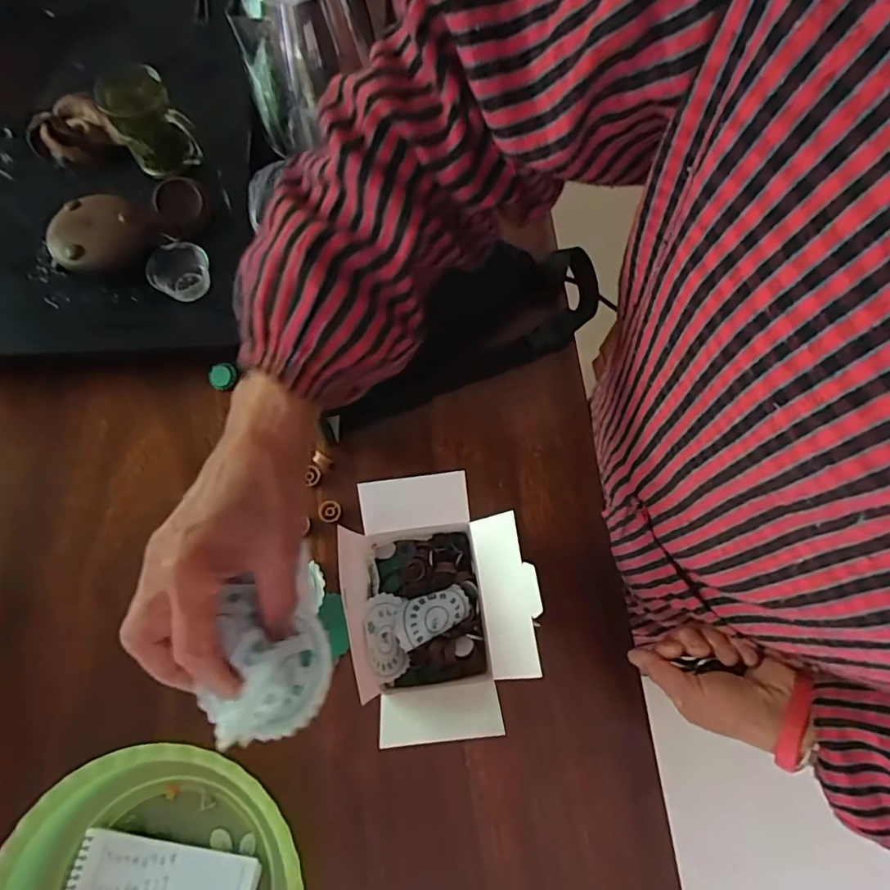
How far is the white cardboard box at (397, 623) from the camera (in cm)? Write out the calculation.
Edges: (439, 472), (439, 742)
Actual span ≈ 23.5 cm
Apparent span = 742 − 472 = 270 px
Focal length ≈ 540 px
Distance from the camera = focal length × actual span ÷ apparent span = 540 × 23.5 ÷ 270 = 47.0 cm
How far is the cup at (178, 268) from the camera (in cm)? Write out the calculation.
Edges: (145, 272), (210, 273)
Actual span ≈ 6.7 cm
Apparent span = √((210 − 145)² + (273 − 272)²) = 65 px
Distance from the camera = focal length × actual span ÷ apparent span = 540 × 6.7 ÷ 65 = 55.7 cm
